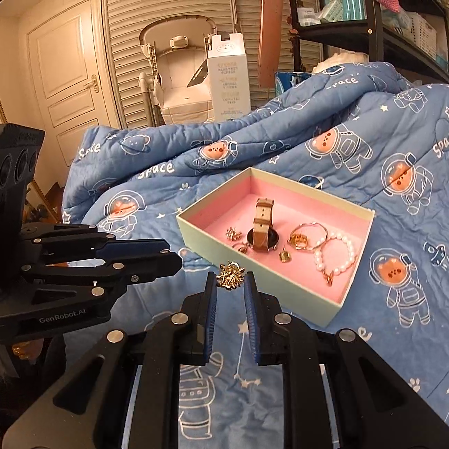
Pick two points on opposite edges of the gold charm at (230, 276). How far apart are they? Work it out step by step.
Physical size ≈ 1.8 cm
Edge pixels: (226, 289), (235, 262)
Size in the image = √((235 − 226)² + (289 − 262)²) = 28 px
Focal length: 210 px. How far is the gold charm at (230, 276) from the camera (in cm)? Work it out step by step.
Distance from the camera = focal length × physical size ÷ size in the image = 210 × 1.8 ÷ 28 = 13.5 cm
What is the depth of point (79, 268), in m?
0.10
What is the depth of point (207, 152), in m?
0.37
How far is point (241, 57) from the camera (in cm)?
46.7
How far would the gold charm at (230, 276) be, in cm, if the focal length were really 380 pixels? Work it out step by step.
Distance from the camera = focal length × physical size ÷ size in the image = 380 × 1.8 ÷ 28 = 24.4 cm
